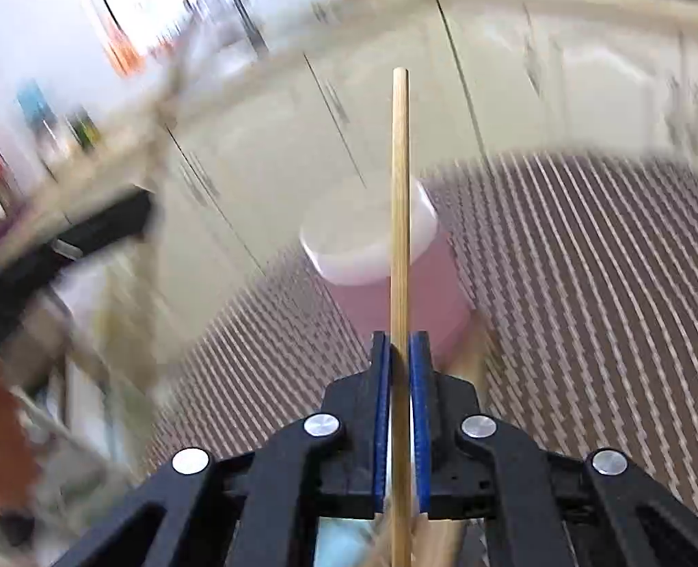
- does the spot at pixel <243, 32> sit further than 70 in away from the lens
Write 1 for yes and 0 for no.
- 0
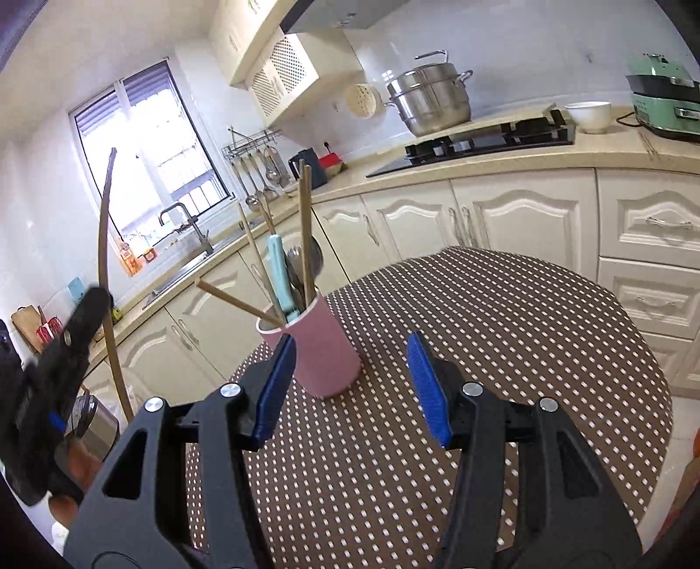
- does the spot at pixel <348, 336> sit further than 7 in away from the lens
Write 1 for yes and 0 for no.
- 1
